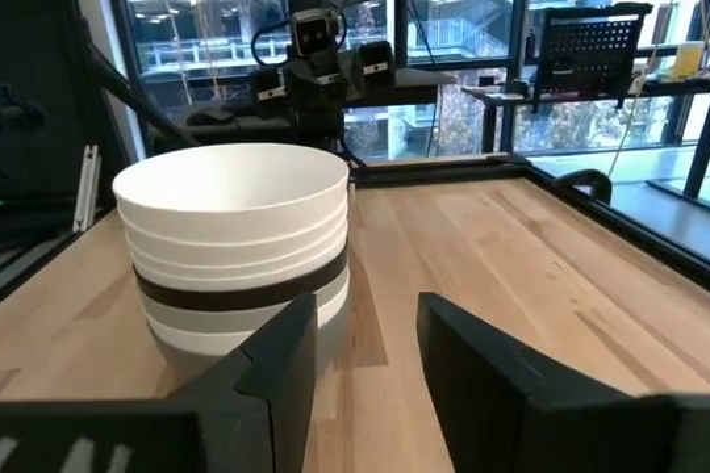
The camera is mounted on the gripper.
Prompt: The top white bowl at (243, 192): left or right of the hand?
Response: left

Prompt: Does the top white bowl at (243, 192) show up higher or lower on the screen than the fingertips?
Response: higher

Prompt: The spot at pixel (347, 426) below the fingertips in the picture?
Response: yes

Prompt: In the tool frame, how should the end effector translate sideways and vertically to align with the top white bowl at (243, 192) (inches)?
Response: left 3.4 / down 1.4

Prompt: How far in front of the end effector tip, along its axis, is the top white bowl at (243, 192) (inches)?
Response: 10.2

